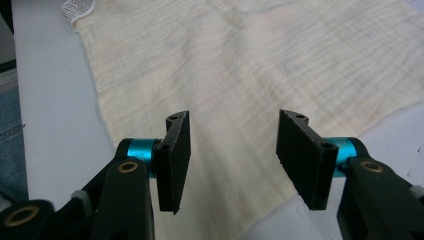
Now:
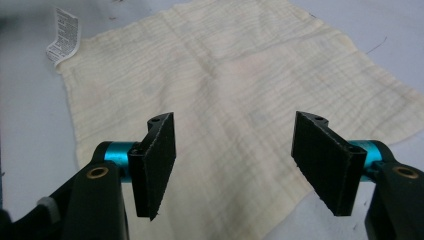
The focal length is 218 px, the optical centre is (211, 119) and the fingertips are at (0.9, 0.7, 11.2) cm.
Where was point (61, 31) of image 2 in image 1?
out of view
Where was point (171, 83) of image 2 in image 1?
[195, 36]
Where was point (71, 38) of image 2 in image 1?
out of view
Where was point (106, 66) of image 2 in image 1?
[125, 23]
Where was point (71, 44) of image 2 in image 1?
[87, 2]
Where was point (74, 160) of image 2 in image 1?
[96, 109]
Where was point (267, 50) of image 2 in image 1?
[296, 3]
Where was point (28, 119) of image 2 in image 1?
[46, 74]
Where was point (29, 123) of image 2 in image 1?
[48, 78]
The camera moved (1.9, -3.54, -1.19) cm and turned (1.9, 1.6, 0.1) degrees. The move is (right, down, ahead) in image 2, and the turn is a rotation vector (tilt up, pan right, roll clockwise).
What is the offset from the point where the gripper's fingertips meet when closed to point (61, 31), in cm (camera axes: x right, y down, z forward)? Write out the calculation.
Match in image 1: out of view, so can't triangulate
Depth ≈ 24.7 cm
Right of the camera ≈ -17.2 cm
Down from the camera ≈ -10.1 cm
From the fingertips = (right, down, depth) − fingertips = (-17.2, -10.1, 24.7) − (0.9, 0.7, 11.2) = (-18.1, -10.8, 13.5) cm
If I closed now, would that point be between the fingertips? no
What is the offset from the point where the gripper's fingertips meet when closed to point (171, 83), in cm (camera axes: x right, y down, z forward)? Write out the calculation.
Match in image 1: (195, 36)
Lens distortion: small
With the camera's turn undone = (195, 36) rotated by (-1.9, -1.6, -0.1) degrees = (189, 44)
Shift in y = 44 − 83 = -39 px
Pixels from centre = 44 − 119 = -75 px
Depth = (focal length × move down − pixels from centre × move ahead) ÷ shift = (218 × (-3.54) − (-75) × (-1.19)) ÷ (-39) = (-771.72 − 89.25) ÷ (-39) = -860.97 ÷ (-39) = 22.1 cm
Right of the camera = (x − centre x) × depth ÷ focal length = (171 − 211) × 22.1 ÷ 218 = -4.1 cm
Down from the camera = (y − centre y) × depth ÷ focal length = (83 − 119) × 22.1 ÷ 218 = -3.6 cm
From the fingertips = (right, down, depth) − fingertips = (-4.1, -3.6, 22.1) − (0.9, 0.7, 11.2) = (-5.0, -4.3, 10.9) cm
If I closed now, would that point be between the fingertips? no
